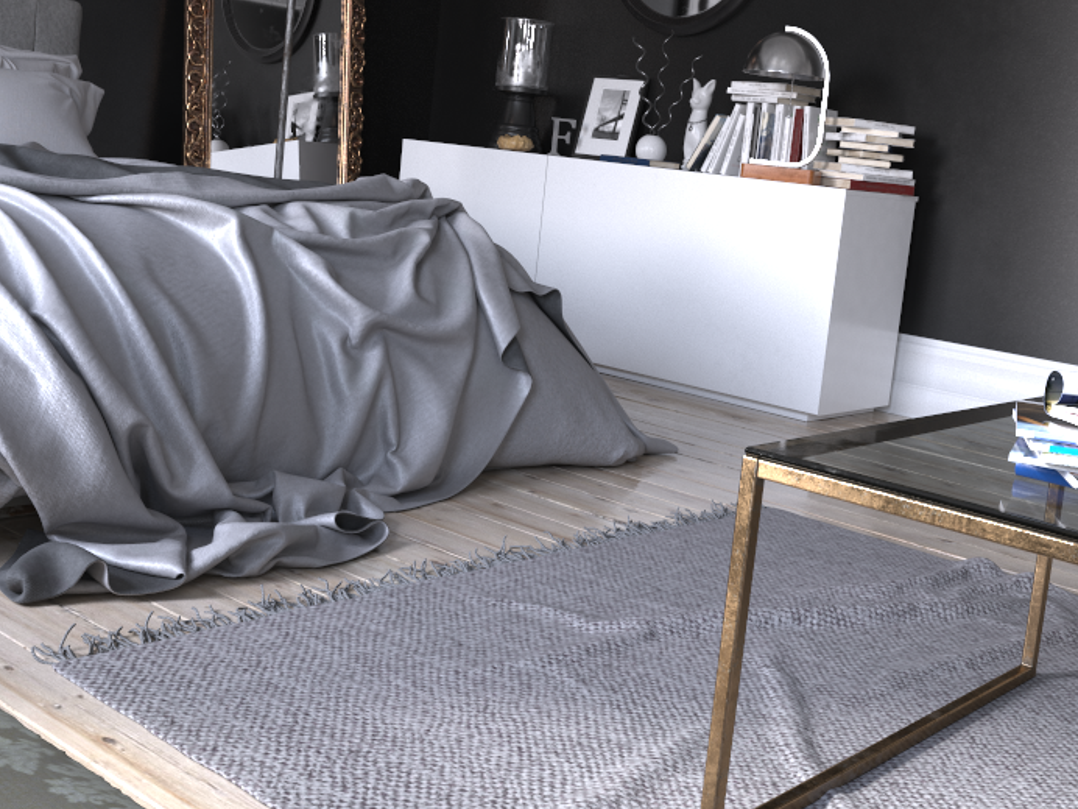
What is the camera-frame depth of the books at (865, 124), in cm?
540.4
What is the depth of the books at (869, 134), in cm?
543.4
